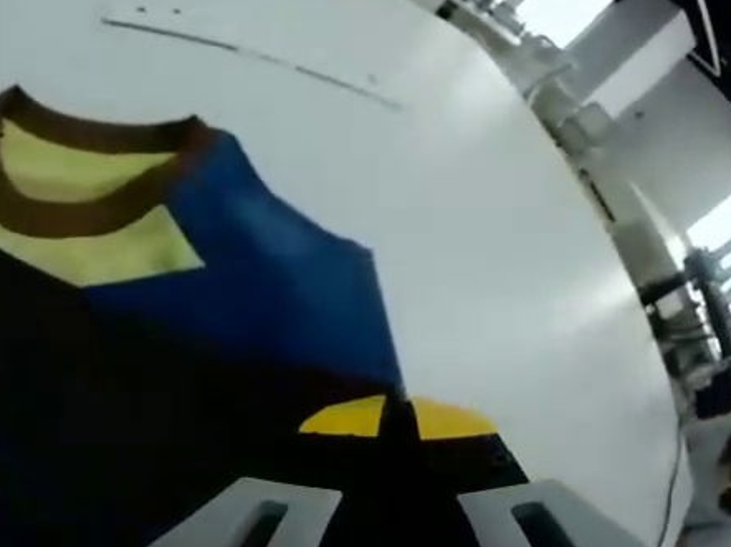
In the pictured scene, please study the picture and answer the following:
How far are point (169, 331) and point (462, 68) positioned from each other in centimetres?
61.4

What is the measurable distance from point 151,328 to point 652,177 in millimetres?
5112

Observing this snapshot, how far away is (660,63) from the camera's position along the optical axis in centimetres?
238.8

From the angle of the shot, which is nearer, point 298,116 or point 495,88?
point 298,116

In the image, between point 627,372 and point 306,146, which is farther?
point 627,372

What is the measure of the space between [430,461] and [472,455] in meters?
0.011

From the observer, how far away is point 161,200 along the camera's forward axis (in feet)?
0.427

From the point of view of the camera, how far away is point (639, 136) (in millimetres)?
3418

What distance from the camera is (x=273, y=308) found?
14.2 centimetres

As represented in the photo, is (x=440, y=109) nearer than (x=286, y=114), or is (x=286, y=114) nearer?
(x=286, y=114)

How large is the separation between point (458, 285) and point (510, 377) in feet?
0.226

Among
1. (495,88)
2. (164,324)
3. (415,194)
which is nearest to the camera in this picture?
(164,324)

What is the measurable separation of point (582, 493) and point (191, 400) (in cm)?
25.5

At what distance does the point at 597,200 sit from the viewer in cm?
396.7

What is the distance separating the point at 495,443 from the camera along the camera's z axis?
3.23 inches

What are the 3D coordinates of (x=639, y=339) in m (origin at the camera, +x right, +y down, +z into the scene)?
(0.376, 0.100, 0.373)

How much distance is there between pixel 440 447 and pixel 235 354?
3.18 inches

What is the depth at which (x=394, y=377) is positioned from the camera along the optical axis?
0.154 meters

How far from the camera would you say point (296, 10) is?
1.046 ft

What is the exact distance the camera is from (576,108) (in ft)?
8.680

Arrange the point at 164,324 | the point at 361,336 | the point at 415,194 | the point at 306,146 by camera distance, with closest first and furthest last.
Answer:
the point at 164,324
the point at 361,336
the point at 306,146
the point at 415,194

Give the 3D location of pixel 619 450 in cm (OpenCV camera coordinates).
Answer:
(22.6, 16.9, 22.8)

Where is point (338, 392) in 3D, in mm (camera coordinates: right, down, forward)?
(-12, 49, 138)
